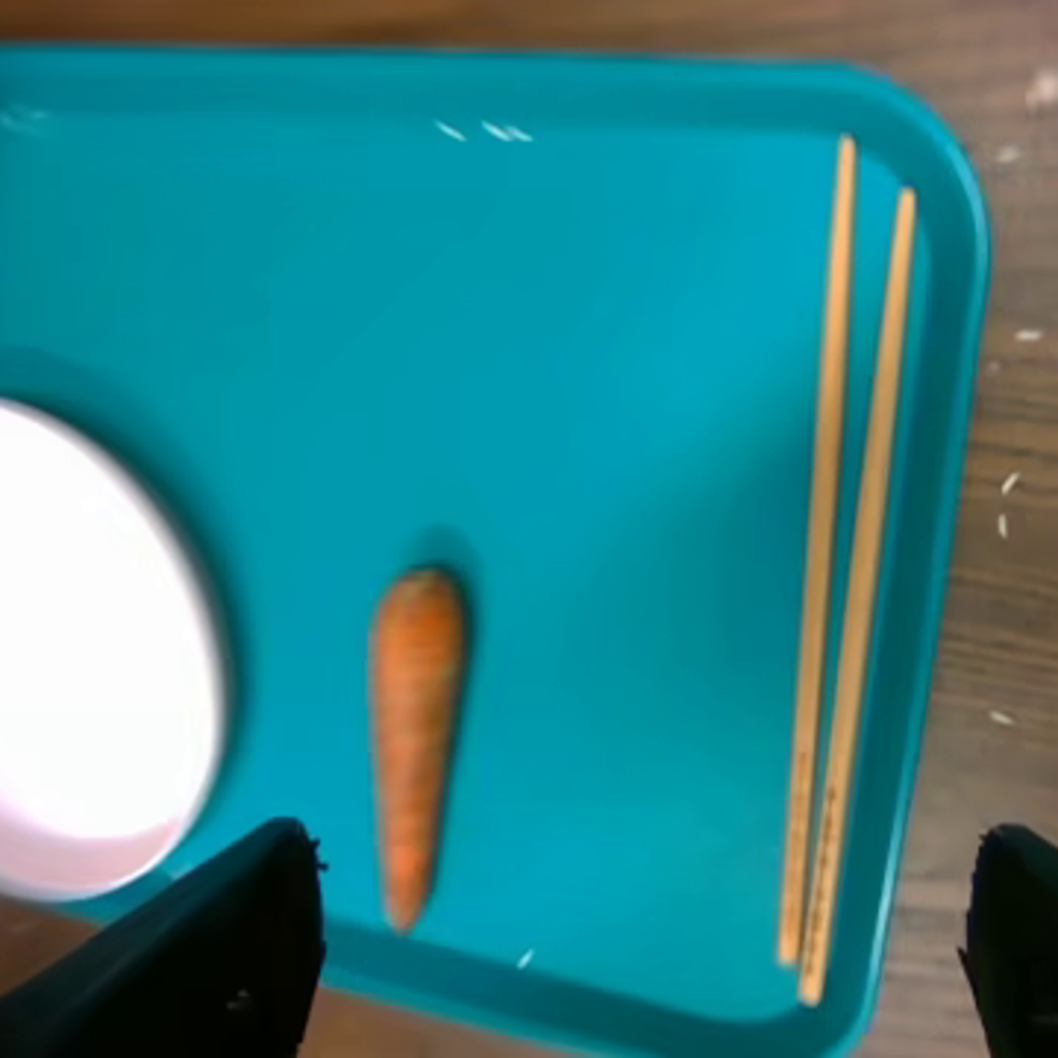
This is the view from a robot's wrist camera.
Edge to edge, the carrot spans 2.3 centimeters.
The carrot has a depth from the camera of 28.5 centimeters.
